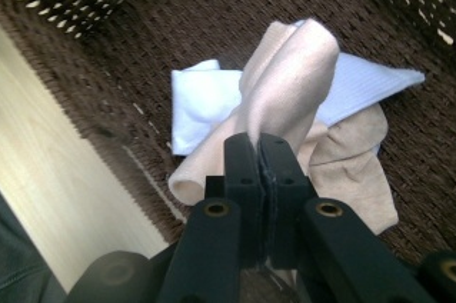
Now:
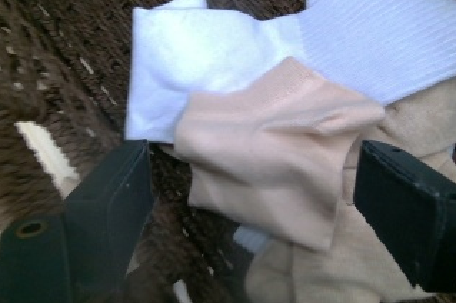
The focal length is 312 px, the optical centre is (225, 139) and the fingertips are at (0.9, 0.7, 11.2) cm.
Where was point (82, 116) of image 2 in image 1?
[147, 140]
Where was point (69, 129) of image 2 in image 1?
[142, 148]
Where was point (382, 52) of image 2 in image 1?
[328, 93]
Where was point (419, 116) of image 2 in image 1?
[352, 130]
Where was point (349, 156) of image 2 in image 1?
[313, 157]
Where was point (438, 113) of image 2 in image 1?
[362, 128]
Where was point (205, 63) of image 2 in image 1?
[220, 104]
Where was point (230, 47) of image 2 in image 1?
[235, 93]
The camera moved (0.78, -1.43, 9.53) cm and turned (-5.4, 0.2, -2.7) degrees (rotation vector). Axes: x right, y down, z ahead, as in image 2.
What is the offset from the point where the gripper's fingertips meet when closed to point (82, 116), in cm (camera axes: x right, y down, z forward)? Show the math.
In image 1: (147, 140)
Lens distortion: small
Corrected for the turn = (147, 140) rotated by (5.4, -0.2, 2.7) degrees = (146, 107)
Disparity in x = 146 - 82 = 64 px
Pixels from centre = 146 - 225 = -79 px
Depth = (focal length × move right - pixels from centre × move ahead) / disparity = (312 × 0.78 - (-79) × 9.53) / 64 = (243.36 - (-752.87)) / 64 = 996.23 / 64 = 15.6 cm
Right of the camera = (x - centre x) × depth / focal length = (82 - 225) × 15.6 / 312 = -7.1 cm
Down from the camera = (y - centre y) × depth / focal length = (116 - 139) × 15.6 / 312 = -1.2 cm
From the fingertips = (right, down, depth) - fingertips = (-7.1, -1.2, 15.6) - (0.9, 0.7, 11.2) = (-8.0, -1.9, 4.4) cm
Between the fingers? no
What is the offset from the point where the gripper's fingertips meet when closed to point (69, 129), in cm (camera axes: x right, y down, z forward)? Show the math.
In image 1: (142, 148)
Lens distortion: small
Corrected for the turn = (142, 148) rotated by (5.4, -0.2, 2.7) degrees = (141, 115)
Disparity in x = 141 - 69 = 72 px
Pixels from centre = 141 - 225 = -84 px
Depth = (focal length × move right - pixels from centre × move ahead) / disparity = (312 × 0.78 - (-84) × 9.53) / 72 = (243.36 - (-800.52)) / 72 = 1043.88 / 72 = 14.5 cm
Right of the camera = (x - centre x) × depth / focal length = (69 - 225) × 14.5 / 312 = -7.2 cm
Down from the camera = (y - centre y) × depth / focal length = (129 - 139) × 14.5 / 312 = -0.5 cm
From the fingertips = (right, down, depth) - fingertips = (-7.2, -0.5, 14.5) - (0.9, 0.7, 11.2) = (-8.1, -1.2, 3.3) cm
Between the fingers? no
